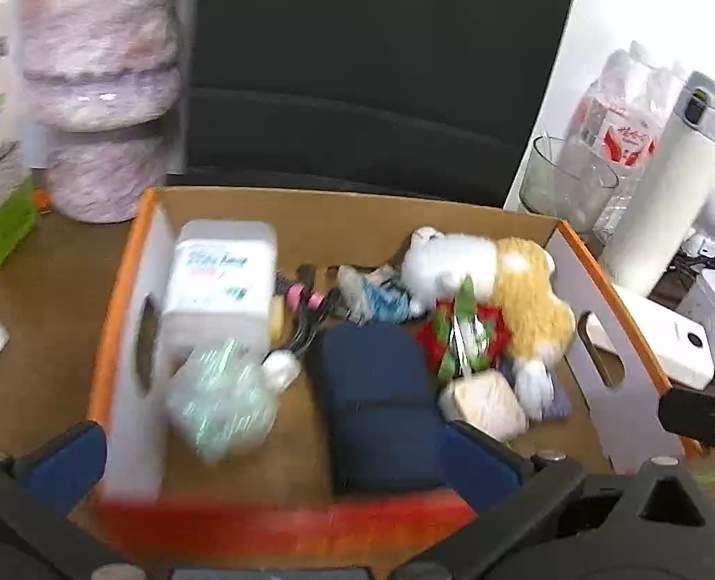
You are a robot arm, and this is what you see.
which is nearer, the surface at column 632, row 407 or the orange-rimmed open cardboard box @ column 121, row 389
(Use "can't see it" if it's out of view.)
=> In the comparison between the surface at column 632, row 407 and the orange-rimmed open cardboard box @ column 121, row 389, the closer to the camera is the orange-rimmed open cardboard box @ column 121, row 389.
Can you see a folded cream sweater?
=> no
What's the distance to the surface at column 502, row 32 from the camera position?
=> From the lens, the surface at column 502, row 32 is about 31.8 centimetres away.
Quick one: depth of the white-and-yellow plush toy? (Use "can't see it" if it's out of view.)
=> The white-and-yellow plush toy is at a depth of 35.5 centimetres.
